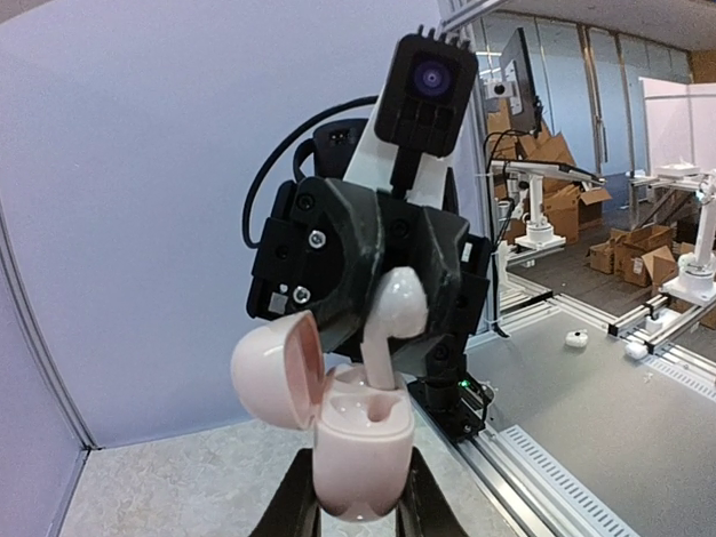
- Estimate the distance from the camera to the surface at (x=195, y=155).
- About 25.7 in
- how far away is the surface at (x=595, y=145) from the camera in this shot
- About 164.3 in
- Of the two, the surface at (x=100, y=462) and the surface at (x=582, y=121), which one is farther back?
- The surface at (x=582, y=121)
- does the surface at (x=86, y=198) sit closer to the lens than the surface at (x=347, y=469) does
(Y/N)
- N
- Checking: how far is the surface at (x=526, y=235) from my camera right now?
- About 56.7 in
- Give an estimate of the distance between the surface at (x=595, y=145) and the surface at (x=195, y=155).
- About 198.3 in
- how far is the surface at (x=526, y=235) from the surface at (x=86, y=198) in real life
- About 57.0 in
